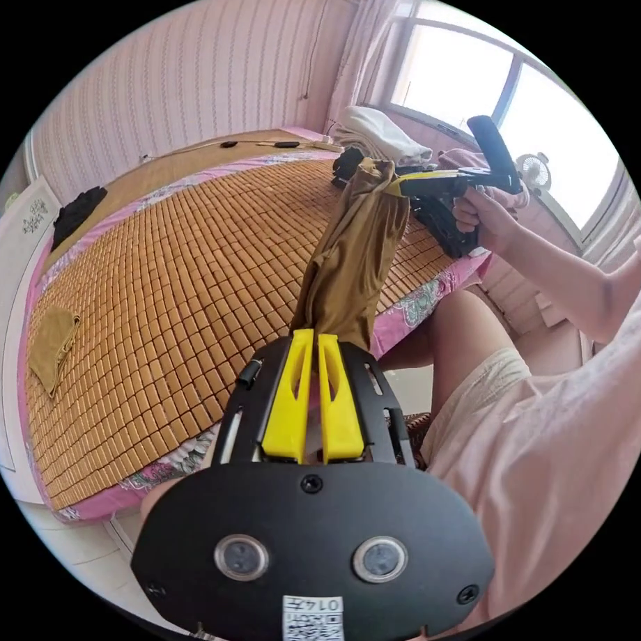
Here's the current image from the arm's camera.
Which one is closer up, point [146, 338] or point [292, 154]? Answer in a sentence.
Looking at point [146, 338] and point [292, 154], the camera sits closer to point [146, 338].

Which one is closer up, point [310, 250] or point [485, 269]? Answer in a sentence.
Looking at point [310, 250] and point [485, 269], the camera sits closer to point [310, 250].

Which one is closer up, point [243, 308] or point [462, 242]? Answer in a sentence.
Looking at point [243, 308] and point [462, 242], the camera sits closer to point [243, 308].

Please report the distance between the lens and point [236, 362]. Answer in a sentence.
From the viewpoint of this photo, point [236, 362] is 34 cm away.

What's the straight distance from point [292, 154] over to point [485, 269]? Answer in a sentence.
The straight-line distance between point [292, 154] and point [485, 269] is 137 cm.

